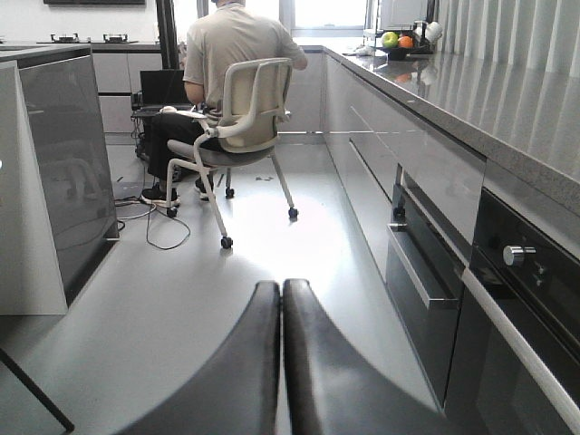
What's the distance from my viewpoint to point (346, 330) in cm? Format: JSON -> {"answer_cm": 159}
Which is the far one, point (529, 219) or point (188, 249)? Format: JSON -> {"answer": "point (188, 249)"}
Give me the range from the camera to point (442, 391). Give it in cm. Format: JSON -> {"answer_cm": 112}
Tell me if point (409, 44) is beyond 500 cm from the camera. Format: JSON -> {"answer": false}
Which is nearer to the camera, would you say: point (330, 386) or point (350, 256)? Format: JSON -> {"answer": "point (330, 386)"}
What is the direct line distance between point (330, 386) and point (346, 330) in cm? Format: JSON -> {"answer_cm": 160}
